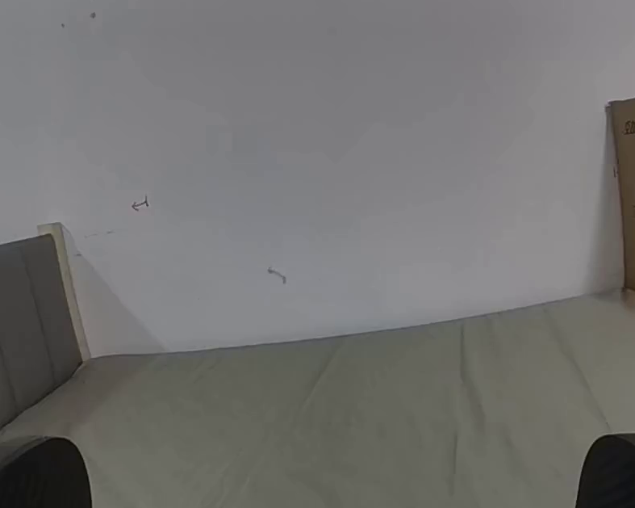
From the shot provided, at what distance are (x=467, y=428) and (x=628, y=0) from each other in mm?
1209

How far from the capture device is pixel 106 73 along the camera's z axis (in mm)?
1080

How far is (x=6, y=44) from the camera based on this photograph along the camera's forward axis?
107.8 cm

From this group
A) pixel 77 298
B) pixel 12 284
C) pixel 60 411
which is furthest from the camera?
pixel 77 298

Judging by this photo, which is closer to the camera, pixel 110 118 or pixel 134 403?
pixel 134 403

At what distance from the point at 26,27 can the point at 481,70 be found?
4.254 ft

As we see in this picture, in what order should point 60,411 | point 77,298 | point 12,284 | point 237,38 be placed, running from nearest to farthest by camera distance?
1. point 60,411
2. point 12,284
3. point 237,38
4. point 77,298

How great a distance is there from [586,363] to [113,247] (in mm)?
1139

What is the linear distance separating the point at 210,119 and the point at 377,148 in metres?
0.420

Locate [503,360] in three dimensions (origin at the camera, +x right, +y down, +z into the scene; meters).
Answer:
(0.351, 0.207, 0.810)

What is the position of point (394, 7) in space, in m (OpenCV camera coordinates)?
(0.188, -0.608, 1.012)

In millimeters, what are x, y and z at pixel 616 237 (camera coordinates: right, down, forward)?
(808, -31, 1070)

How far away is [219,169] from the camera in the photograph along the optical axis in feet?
3.626

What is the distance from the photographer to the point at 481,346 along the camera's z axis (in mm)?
897

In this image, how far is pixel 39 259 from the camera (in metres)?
1.042

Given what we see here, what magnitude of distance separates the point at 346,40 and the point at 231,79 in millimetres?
302

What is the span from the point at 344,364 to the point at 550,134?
763mm

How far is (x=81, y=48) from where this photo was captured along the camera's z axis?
107.2 centimetres

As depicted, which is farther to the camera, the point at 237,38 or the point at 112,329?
the point at 112,329

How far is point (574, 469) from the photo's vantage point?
0.463m

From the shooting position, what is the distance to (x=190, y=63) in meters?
1.065

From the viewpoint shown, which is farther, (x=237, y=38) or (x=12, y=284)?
(x=237, y=38)

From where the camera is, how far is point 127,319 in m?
1.186
